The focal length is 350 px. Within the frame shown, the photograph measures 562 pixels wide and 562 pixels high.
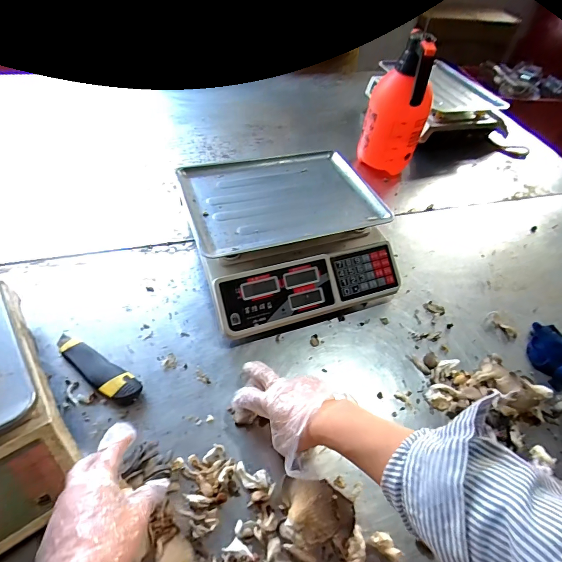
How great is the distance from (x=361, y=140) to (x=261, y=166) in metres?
0.342

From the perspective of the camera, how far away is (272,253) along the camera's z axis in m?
0.577

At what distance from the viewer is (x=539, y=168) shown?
98.4 centimetres

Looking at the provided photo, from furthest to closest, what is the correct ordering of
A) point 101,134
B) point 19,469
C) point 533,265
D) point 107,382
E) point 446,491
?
point 101,134, point 533,265, point 107,382, point 19,469, point 446,491

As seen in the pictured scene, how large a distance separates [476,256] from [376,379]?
37.9cm

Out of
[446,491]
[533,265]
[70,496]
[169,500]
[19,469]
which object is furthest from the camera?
[533,265]

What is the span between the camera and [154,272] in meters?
0.623

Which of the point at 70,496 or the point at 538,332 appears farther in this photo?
the point at 538,332

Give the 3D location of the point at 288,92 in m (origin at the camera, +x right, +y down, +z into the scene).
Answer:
(0.025, -0.625, 1.164)

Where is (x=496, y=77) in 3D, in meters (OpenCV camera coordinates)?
(1.191, -1.123, 1.934)

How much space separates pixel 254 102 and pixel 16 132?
25.53 inches

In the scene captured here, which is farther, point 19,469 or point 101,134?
point 101,134

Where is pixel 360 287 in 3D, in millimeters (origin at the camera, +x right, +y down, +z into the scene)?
(136, 11, 601)

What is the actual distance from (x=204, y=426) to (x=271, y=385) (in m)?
0.115

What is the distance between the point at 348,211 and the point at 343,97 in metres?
0.725

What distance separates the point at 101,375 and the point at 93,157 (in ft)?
2.021

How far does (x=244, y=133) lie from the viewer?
97.3 centimetres

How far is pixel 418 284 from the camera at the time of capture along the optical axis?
669 millimetres

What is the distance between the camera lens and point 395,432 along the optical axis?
0.314 metres

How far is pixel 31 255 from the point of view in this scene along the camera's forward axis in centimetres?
66.2

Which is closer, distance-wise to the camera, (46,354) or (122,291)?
(46,354)

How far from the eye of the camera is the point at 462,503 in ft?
0.798

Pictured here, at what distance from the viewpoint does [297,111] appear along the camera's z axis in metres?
1.106
